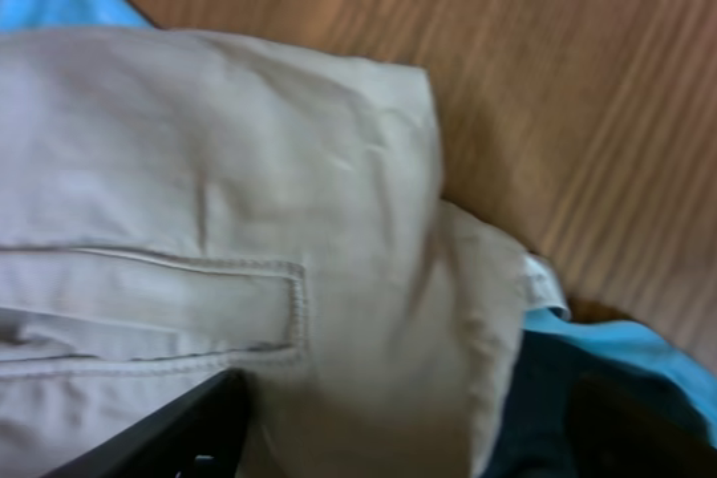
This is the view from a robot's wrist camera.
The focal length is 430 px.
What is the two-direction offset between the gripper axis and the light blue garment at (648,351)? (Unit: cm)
Right 10.7 cm, down 5.3 cm.
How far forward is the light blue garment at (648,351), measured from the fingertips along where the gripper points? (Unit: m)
0.080 m.
